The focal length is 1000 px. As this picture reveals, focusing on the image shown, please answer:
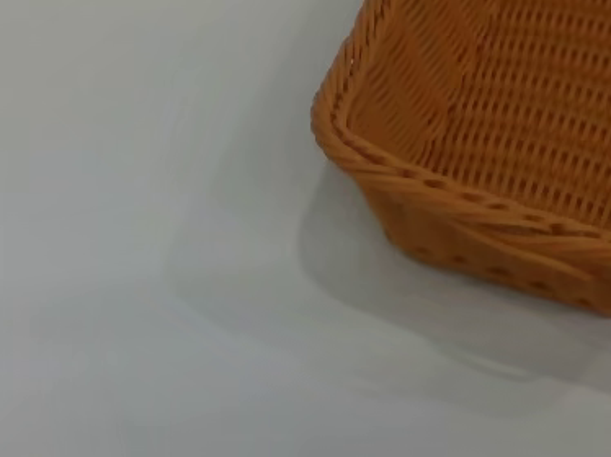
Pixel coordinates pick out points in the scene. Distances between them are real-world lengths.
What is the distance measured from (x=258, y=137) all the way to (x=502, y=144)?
0.409ft

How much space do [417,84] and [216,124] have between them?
0.11 m

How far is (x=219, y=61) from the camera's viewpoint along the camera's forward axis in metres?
0.55

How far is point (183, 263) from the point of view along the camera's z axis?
48.1 centimetres

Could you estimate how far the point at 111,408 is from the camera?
0.44 m

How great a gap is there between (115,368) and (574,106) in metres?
0.26

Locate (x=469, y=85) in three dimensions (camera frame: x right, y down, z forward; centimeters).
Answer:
(8.6, -7.5, 52.6)

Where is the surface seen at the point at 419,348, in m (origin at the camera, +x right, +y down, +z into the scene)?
(0.052, 0.055, 0.452)

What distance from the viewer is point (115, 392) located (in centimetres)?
44.5

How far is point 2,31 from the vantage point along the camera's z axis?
565 mm

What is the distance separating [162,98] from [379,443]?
0.22 m

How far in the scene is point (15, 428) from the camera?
0.44 metres

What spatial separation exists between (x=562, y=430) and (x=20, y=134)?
307mm

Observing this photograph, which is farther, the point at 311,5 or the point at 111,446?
the point at 311,5

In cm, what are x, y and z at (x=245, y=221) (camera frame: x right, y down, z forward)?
(-2.9, -0.4, 49.4)

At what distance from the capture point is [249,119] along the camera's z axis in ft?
1.74

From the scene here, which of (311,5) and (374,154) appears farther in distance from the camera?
(311,5)

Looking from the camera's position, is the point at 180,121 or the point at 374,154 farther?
the point at 180,121

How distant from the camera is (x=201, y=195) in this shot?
503 millimetres

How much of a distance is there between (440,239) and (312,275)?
74 millimetres

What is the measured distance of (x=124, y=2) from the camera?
22.68 inches
